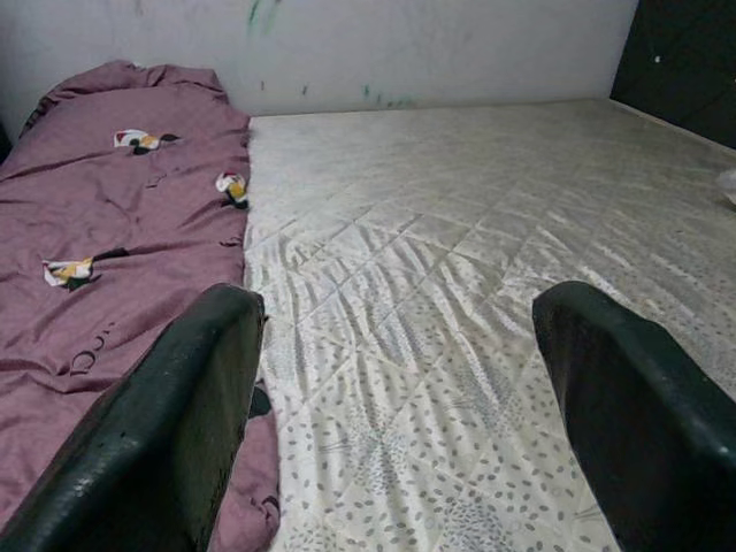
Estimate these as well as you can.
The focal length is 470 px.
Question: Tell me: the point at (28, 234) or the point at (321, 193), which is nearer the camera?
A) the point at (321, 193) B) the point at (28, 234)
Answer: B

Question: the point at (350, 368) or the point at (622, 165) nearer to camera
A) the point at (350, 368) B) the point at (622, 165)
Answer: A

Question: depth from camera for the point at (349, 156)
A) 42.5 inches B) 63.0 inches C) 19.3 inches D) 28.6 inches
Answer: A

